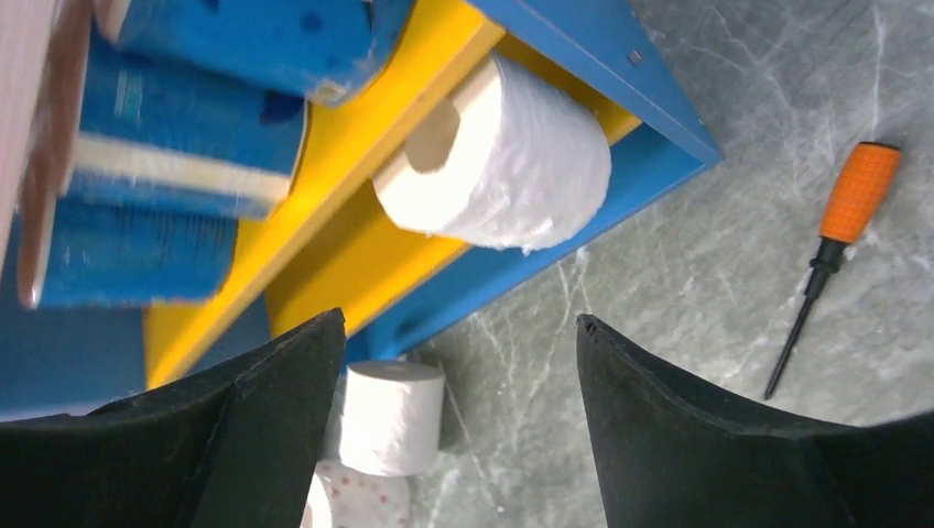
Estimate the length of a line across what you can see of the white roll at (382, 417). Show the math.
Actual size ≈ 10.7 cm
Edge pixels: (342, 413), (440, 423)
Size in pixels = √((440 - 342)² + (423 - 413)²) = 99 px
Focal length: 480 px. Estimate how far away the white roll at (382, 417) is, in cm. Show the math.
Depth = focal length × actual size / size in pixels = 480 × 10.7 / 99 = 51.9 cm
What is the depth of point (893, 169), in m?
0.295
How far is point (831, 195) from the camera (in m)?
0.317
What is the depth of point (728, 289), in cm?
37.1
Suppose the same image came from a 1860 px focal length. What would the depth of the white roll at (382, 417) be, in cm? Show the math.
Depth = focal length × actual size / size in pixels = 1860 × 10.7 / 99 = 201.0 cm
